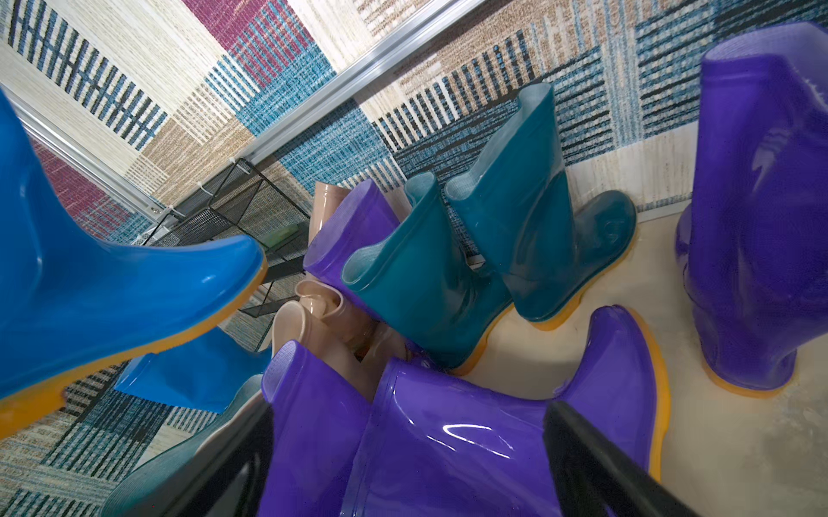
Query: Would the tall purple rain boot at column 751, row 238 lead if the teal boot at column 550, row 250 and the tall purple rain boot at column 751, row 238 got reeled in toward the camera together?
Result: Yes.
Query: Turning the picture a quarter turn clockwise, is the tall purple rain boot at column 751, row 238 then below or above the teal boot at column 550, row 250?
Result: Below.
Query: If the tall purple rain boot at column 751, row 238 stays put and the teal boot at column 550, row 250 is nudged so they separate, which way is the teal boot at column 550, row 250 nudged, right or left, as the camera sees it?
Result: Left.
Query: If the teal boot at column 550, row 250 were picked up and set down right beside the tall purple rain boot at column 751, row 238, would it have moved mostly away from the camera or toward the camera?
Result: Toward the camera.
